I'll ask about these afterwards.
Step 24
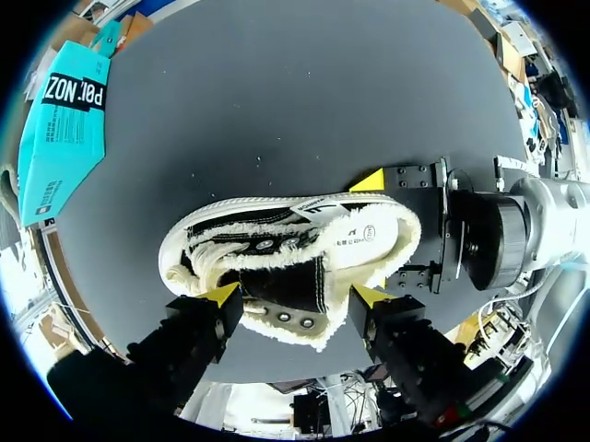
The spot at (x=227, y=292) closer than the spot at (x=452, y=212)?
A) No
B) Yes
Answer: B
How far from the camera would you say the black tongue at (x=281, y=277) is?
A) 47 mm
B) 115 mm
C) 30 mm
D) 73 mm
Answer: B
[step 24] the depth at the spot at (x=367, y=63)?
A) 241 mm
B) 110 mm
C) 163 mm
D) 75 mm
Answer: C
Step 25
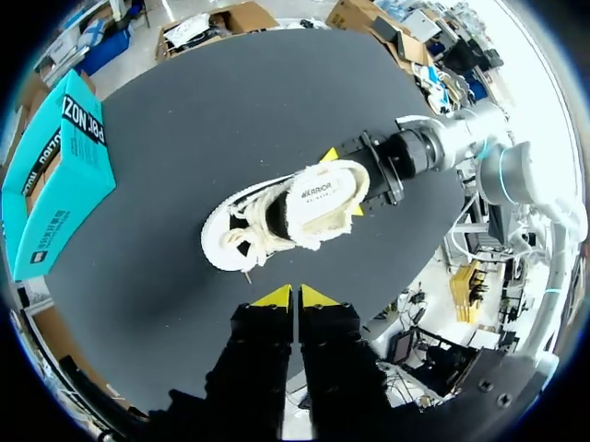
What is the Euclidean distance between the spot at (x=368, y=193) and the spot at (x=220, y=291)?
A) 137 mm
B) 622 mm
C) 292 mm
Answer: C
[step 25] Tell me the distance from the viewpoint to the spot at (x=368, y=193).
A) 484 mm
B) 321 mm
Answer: B
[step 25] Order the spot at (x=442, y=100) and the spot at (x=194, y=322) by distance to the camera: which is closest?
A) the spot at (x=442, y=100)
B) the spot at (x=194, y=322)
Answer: B
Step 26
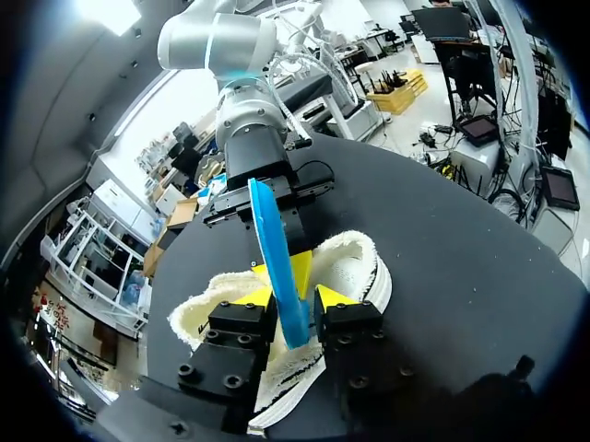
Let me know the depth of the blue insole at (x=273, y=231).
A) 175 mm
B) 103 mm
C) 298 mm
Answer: B
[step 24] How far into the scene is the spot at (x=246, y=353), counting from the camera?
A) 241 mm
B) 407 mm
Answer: A
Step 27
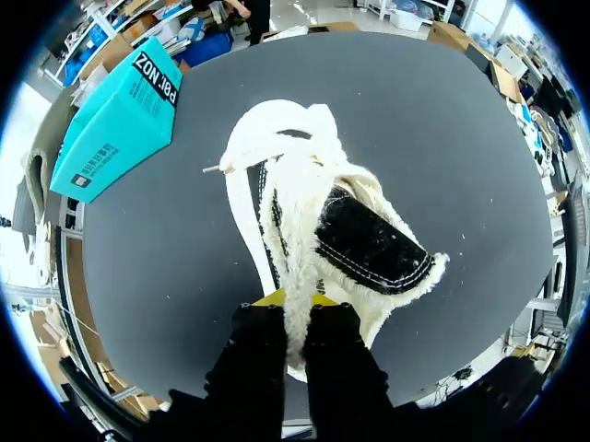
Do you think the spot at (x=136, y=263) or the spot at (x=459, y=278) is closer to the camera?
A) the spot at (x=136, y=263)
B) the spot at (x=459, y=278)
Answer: B
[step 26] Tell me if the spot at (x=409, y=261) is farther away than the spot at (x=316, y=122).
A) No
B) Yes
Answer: A
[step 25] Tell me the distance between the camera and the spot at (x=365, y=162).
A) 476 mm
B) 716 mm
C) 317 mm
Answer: C
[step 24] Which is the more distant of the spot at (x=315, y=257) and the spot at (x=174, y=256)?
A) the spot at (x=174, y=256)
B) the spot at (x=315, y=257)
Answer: A
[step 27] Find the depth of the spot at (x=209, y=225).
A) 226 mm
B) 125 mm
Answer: A
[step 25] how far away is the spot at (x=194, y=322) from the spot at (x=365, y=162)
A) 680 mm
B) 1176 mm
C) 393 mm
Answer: C
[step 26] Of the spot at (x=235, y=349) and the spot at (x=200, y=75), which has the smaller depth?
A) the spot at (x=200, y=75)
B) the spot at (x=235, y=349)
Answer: B
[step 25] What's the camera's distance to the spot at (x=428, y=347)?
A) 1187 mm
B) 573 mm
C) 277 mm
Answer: A
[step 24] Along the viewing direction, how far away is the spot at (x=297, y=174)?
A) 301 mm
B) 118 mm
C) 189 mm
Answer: C
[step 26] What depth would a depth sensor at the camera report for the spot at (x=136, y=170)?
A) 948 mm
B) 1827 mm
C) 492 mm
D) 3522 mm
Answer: D
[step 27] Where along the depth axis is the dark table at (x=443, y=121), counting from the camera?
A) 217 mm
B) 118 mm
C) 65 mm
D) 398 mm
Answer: A
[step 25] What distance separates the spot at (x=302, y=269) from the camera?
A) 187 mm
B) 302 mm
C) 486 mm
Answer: B
